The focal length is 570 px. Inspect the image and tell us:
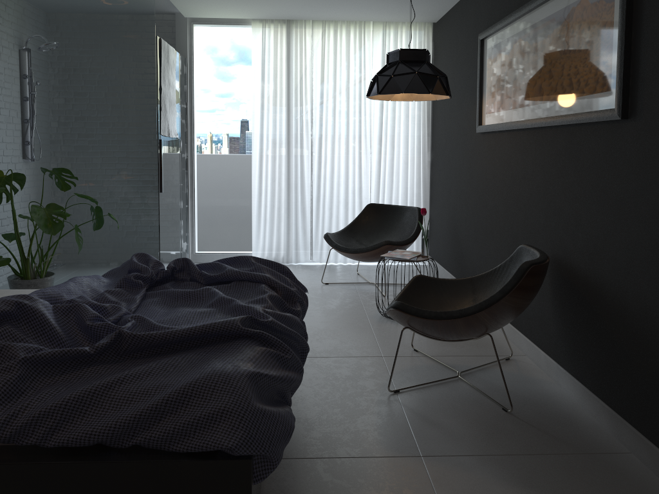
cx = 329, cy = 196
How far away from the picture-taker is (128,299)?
98.6 inches

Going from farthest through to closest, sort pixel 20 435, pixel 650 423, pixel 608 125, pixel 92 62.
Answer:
1. pixel 92 62
2. pixel 608 125
3. pixel 650 423
4. pixel 20 435

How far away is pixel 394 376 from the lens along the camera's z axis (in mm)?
3021

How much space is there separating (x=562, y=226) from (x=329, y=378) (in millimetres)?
1444

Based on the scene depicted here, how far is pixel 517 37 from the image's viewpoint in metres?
3.51

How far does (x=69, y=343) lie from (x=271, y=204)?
12.8ft

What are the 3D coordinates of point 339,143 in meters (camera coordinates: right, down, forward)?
(0.10, -0.55, 5.83)

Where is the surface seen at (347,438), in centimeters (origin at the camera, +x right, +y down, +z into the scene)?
(7, 101, 237)

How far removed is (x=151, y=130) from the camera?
4632 mm

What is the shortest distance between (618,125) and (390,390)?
161 cm

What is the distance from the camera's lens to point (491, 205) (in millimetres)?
4012

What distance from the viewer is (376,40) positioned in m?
5.77

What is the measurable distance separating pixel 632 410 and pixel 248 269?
1769mm

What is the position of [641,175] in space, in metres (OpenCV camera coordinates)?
(1.23, -0.08, 2.24)

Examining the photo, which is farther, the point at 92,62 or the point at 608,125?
the point at 92,62

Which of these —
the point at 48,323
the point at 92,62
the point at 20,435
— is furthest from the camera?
the point at 92,62

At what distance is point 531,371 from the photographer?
3.11m

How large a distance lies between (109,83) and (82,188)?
880 millimetres

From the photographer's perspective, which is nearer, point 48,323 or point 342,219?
point 48,323

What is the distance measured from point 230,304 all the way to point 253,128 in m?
3.66

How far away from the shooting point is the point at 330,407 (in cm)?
265

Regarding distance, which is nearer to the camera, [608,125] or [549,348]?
[608,125]

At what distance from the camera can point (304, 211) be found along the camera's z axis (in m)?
5.88
